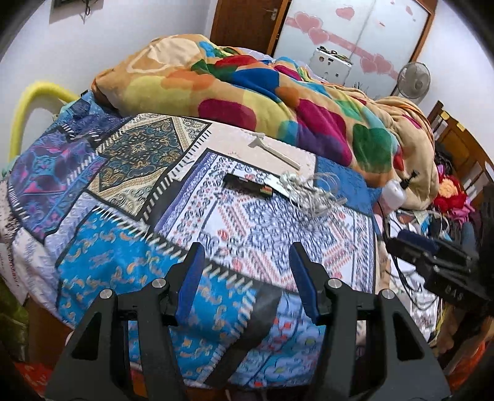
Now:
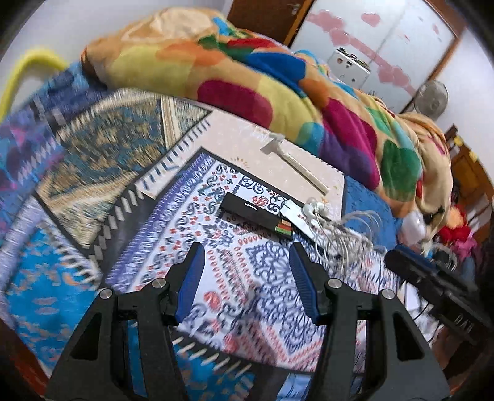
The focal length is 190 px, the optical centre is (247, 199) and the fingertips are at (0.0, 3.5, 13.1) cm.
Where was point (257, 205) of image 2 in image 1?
[247, 179]
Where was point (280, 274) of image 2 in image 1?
[267, 219]
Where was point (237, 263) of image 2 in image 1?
[237, 213]
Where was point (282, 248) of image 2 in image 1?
[267, 203]
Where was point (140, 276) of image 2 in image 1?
[176, 225]
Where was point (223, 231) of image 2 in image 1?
[227, 195]
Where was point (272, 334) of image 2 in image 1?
[265, 258]
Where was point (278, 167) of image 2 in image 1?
[261, 155]
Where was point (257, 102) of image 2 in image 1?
[243, 112]
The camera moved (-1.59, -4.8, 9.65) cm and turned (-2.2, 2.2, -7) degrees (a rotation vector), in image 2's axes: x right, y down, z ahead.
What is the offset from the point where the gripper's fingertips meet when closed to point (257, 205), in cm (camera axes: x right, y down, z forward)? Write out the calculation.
In image 1: (247, 179)
Lens distortion: small
Corrected for the turn = (247, 179) rotated by (2.2, -2.2, 7) degrees = (243, 171)
Parallax in y = 171 − 205 = -34 px
Pixels from centre = 171 − 199 = -28 px
Depth = (focal length × move down − pixels from centre × move ahead) ÷ parallax = (190 × (-4.8) − (-28) × 9.65) ÷ (-34) = (-912 − (-270.2)) ÷ (-34) = -641.8 ÷ (-34) = 18.9 cm
Right of the camera = (x − centre x) × depth ÷ focal length = (257 − 247) × 18.9 ÷ 190 = 1.0 cm
Down from the camera = (y − centre y) × depth ÷ focal length = (205 − 199) × 18.9 ÷ 190 = 0.6 cm
From the fingertips = (right, down, depth) − fingertips = (1.0, 0.6, 18.9) − (0.0, 3.5, 13.1) = (1.0, -2.9, 5.8) cm
Between the fingers? no
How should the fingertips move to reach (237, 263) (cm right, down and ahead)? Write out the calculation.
In image 1: (237, 213)
Lens distortion: small
Corrected for the turn = (237, 213) rotated by (2.2, -2.2, 7) degrees = (229, 204)
Parallax in y = 204 − 263 = -59 px
Pixels from centre = 204 − 199 = 5 px
Depth = (focal length × move down − pixels from centre × move ahead) ÷ parallax = (190 × (-4.8) − 5 × 9.65) ÷ (-59) = (-912 − 48.25) ÷ (-59) = -960.25 ÷ (-59) = 16.3 cm
Right of the camera ≈ -0.9 cm
Down from the camera ≈ 5.8 cm
From the fingertips = (right, down, depth) − fingertips = (-0.9, 5.8, 16.3) − (0.0, 3.5, 13.1) = (-0.9, 2.3, 3.2) cm
Between the fingers? no
